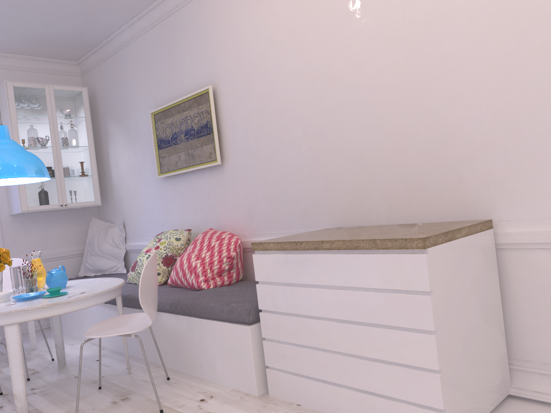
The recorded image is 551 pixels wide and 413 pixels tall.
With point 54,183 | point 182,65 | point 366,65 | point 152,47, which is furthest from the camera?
point 54,183

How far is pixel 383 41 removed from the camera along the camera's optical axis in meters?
2.69

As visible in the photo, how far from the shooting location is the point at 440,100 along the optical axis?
97.8 inches

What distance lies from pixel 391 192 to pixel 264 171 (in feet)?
3.55

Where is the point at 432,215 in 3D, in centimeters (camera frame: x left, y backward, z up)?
(-85, -257, -5)

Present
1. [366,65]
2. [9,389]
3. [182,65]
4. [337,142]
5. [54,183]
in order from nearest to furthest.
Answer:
[366,65] → [337,142] → [9,389] → [182,65] → [54,183]

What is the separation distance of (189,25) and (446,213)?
269 cm

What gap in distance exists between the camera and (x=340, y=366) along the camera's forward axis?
2.22 metres

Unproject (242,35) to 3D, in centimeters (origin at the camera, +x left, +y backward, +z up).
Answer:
(25, -354, 127)

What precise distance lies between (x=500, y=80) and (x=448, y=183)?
0.56 m

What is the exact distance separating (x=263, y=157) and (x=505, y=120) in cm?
171

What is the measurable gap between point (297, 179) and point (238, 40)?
1183 mm

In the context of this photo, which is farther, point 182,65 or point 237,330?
point 182,65

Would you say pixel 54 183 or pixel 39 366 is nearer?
pixel 39 366

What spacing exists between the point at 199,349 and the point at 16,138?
10.3 ft

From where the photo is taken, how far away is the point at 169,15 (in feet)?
13.8

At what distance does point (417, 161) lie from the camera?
261cm

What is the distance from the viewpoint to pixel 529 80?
7.11ft

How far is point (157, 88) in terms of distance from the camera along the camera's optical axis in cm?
444

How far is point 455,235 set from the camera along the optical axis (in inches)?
80.1

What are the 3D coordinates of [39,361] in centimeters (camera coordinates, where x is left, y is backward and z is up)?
(189, -381, -124)

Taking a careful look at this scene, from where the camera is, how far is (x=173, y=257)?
13.0 ft

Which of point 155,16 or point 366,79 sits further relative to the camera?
point 155,16
